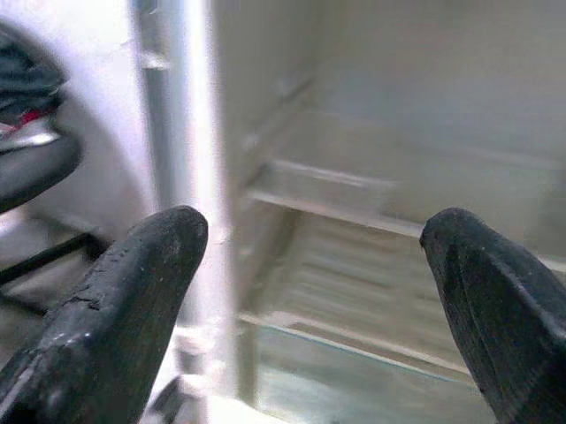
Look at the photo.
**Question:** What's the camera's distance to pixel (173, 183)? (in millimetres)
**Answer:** About 235 mm from the camera.

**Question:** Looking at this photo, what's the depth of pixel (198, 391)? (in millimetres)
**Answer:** Depth: 374 mm.

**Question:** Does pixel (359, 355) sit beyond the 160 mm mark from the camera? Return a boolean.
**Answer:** true

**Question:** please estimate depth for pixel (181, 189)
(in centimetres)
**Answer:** It's 23.8 cm away.

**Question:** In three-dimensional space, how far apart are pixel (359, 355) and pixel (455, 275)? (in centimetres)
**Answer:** Roughly 33.6 cm in a straight line.

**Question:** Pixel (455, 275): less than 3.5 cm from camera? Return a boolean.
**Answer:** false

